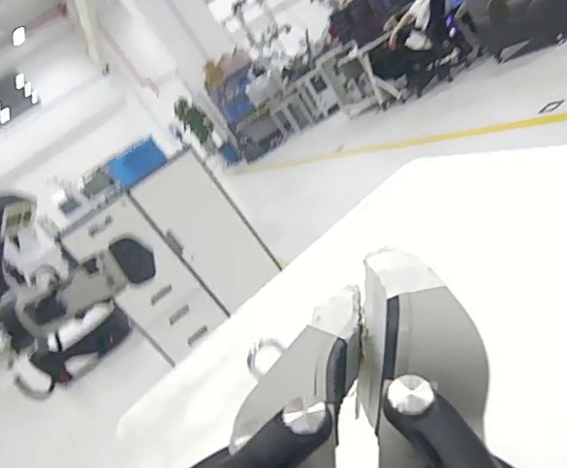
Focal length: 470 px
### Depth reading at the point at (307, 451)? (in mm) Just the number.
88

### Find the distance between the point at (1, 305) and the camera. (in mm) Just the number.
503

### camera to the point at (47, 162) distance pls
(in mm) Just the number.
6611

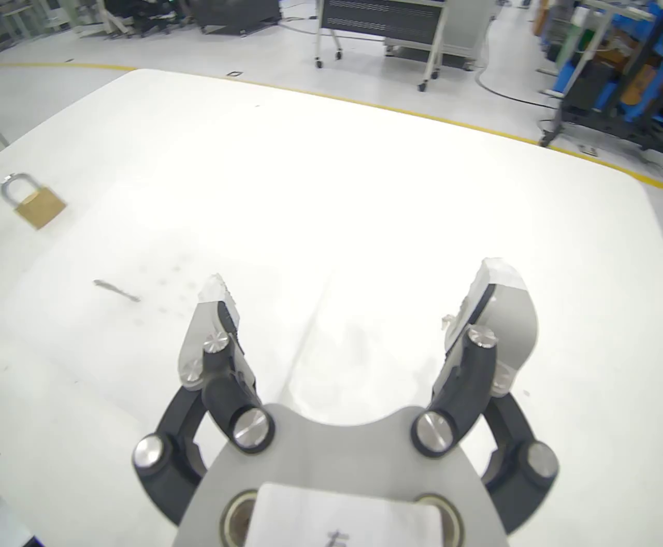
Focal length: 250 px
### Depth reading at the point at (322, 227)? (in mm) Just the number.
265

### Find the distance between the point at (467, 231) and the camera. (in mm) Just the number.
258

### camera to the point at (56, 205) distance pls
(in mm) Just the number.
277

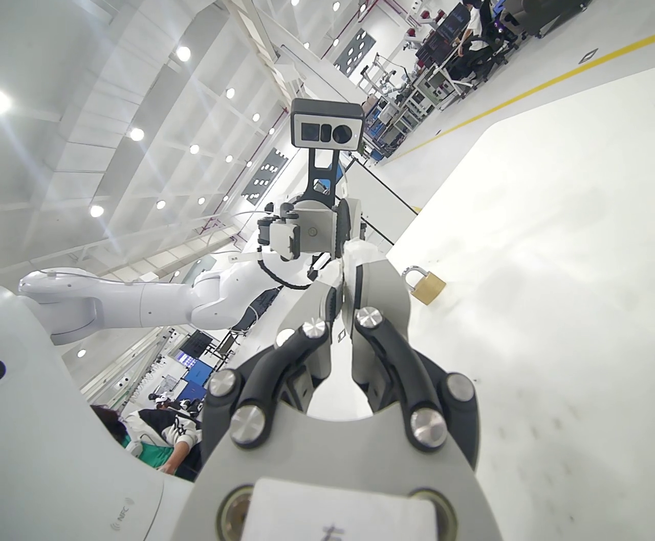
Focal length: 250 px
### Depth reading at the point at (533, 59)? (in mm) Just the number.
2434

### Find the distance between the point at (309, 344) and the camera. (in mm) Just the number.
81

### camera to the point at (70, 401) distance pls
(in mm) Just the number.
307

